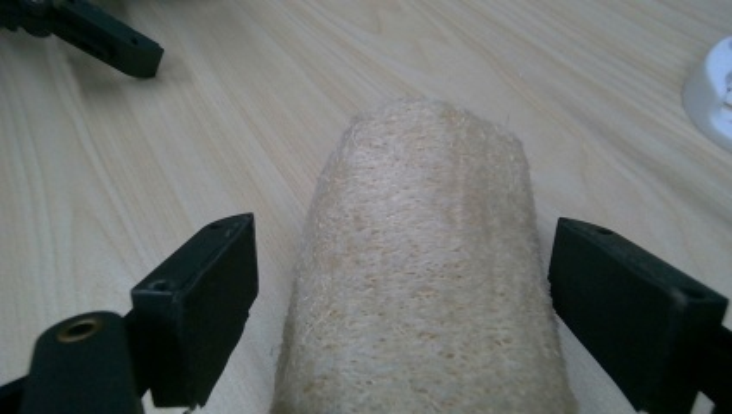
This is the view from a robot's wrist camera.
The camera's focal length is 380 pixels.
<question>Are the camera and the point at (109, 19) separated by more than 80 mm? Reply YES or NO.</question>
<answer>YES.</answer>
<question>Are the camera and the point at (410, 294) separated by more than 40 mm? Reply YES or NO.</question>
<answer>YES.</answer>
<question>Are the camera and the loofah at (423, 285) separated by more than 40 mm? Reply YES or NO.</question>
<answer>YES.</answer>
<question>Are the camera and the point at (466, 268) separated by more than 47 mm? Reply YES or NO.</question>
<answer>YES.</answer>
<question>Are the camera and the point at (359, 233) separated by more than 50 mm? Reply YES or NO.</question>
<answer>YES.</answer>
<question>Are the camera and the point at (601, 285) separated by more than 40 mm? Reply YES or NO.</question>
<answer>YES.</answer>
